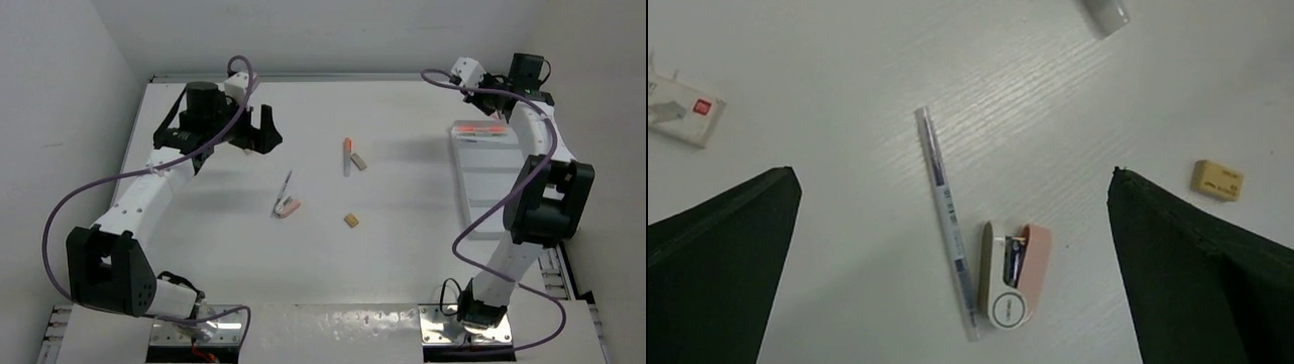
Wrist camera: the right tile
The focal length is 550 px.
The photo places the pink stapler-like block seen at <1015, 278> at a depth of 341 millimeters.
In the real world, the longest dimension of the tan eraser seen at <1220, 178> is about 37 millimeters.
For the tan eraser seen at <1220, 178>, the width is 25 millimeters.
